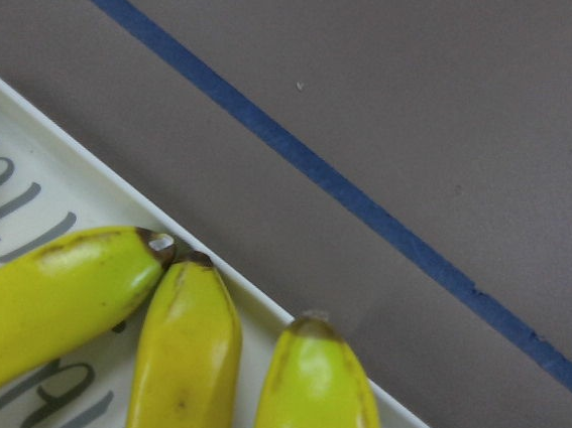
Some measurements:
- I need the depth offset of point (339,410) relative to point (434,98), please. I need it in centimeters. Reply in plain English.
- Close to -8.2 centimeters.
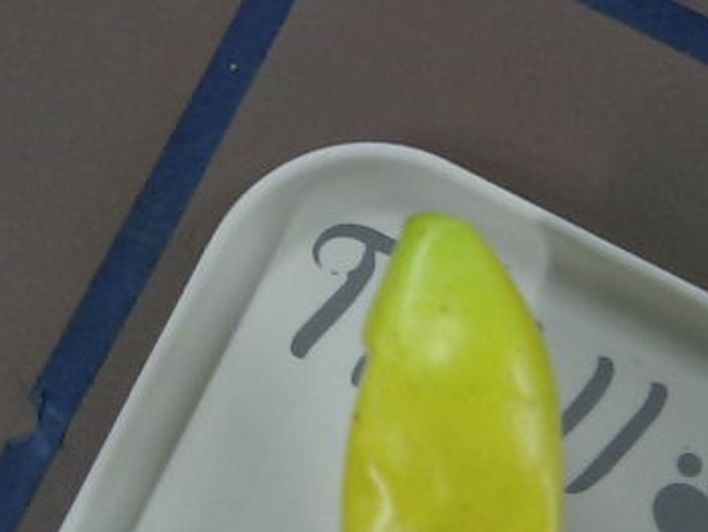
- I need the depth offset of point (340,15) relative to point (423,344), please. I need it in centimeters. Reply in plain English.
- Close to 5.2 centimeters.
